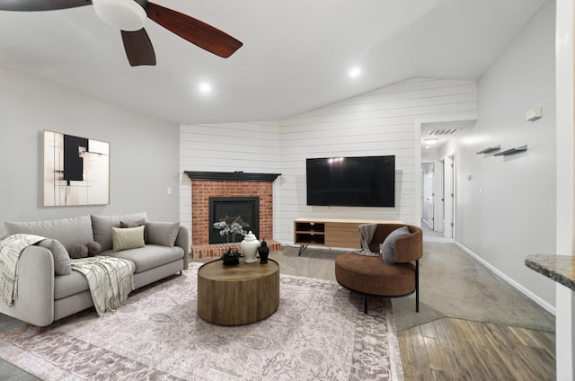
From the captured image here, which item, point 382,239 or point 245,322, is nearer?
point 245,322

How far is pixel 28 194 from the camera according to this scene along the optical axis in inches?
106

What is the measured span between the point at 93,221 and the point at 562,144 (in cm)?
413

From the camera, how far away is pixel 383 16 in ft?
8.42

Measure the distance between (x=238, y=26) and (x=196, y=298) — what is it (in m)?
2.78

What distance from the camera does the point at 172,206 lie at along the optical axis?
455 cm

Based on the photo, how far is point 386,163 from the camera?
425cm

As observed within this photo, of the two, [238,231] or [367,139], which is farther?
[367,139]

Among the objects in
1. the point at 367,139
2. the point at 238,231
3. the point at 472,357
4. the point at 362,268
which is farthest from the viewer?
the point at 367,139

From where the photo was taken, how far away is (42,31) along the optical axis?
2080mm

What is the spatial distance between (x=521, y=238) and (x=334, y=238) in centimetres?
236

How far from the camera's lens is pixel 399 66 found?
12.6ft

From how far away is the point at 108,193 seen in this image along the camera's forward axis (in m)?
3.51

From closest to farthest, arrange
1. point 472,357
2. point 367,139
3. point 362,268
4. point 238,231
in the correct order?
point 472,357, point 362,268, point 238,231, point 367,139

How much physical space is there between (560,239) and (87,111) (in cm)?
466

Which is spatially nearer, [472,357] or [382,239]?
[472,357]

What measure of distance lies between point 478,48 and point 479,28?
435 millimetres

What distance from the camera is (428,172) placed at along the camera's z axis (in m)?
9.02

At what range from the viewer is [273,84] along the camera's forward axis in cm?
355

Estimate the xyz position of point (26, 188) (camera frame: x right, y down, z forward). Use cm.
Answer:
(-288, -2, 268)

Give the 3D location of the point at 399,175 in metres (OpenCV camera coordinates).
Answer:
(2.02, -0.27, 4.39)

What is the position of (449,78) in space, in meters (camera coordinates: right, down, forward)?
(2.77, -1.91, 4.16)

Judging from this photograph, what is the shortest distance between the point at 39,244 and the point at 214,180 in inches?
111
